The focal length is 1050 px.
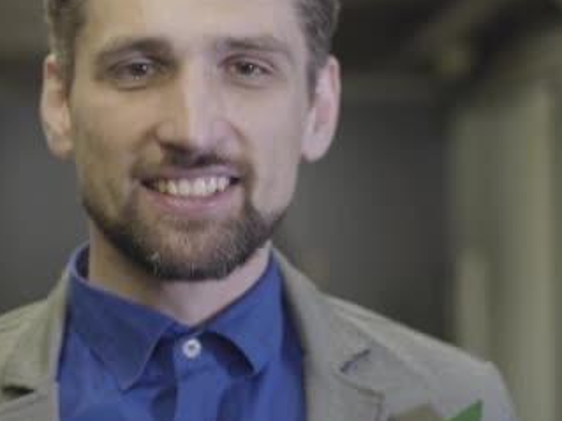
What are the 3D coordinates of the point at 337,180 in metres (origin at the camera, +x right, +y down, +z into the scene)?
(0.39, -0.21, 7.29)

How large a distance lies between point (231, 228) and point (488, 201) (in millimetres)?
5555

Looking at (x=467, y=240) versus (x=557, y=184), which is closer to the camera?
(x=557, y=184)

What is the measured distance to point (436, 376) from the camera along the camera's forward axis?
1.35m

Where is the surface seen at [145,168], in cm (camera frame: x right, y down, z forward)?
(-15, -5, 118)

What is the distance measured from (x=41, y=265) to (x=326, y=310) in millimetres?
5811

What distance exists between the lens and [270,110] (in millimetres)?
1231

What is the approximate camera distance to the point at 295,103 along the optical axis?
127cm

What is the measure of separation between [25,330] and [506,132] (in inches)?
205

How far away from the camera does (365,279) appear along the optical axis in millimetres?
7322

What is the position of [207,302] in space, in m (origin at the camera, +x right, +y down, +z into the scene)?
(-0.09, 0.11, 1.29)

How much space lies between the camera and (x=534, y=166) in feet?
18.9

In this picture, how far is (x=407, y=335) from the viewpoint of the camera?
4.71ft

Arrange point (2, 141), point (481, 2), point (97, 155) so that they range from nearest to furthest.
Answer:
1. point (97, 155)
2. point (481, 2)
3. point (2, 141)

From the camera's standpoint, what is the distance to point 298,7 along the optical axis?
1.27 metres

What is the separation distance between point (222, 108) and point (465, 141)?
6.08 m

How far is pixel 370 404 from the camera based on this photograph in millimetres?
1286

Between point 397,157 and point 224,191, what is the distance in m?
6.17

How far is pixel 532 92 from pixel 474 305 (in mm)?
1538

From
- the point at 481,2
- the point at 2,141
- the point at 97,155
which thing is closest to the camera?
the point at 97,155

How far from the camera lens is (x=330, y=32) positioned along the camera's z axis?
53.8 inches

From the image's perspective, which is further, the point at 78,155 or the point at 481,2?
the point at 481,2

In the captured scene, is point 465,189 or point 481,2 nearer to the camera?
point 481,2
